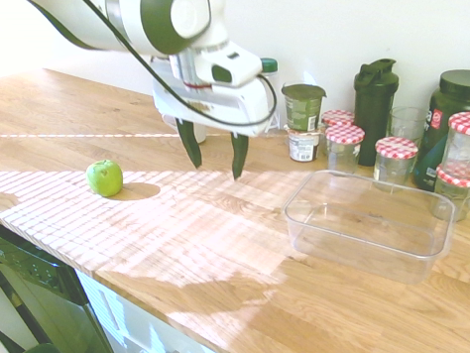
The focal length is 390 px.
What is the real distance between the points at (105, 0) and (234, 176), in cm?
30.6
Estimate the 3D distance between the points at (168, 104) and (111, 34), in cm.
18.5
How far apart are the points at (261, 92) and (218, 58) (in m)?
0.073
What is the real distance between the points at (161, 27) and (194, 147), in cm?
26.8
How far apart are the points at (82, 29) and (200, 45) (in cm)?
14.1
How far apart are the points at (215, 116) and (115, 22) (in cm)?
19.2
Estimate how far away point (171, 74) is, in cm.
58.3
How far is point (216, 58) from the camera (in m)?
0.520
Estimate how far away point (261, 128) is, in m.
0.573
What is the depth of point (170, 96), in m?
0.609
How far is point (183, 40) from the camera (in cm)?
43.9
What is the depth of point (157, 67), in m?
0.595
